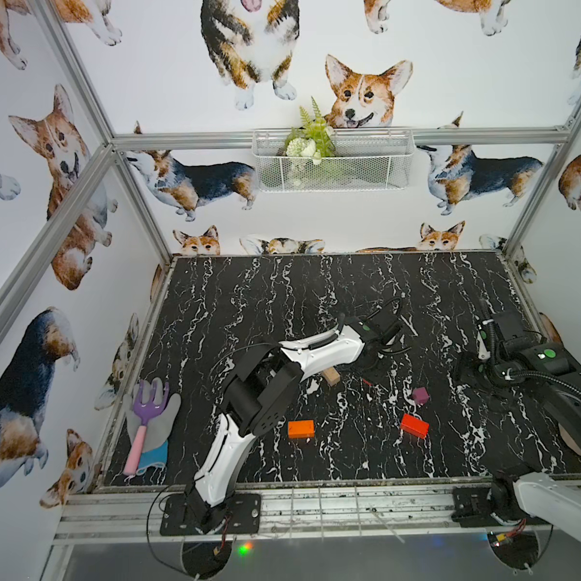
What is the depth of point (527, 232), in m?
1.18
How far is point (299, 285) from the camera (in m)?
1.16
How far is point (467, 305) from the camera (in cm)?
111.1
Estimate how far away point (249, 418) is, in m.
0.54
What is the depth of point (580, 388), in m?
0.50
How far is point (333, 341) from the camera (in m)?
0.63
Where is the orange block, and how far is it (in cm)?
(298, 429), 85.1 cm
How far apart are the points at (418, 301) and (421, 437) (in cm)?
41.3
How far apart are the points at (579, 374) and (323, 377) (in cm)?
57.8
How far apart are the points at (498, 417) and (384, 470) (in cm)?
31.6
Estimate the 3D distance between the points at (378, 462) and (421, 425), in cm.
13.2
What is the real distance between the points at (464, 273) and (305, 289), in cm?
52.9
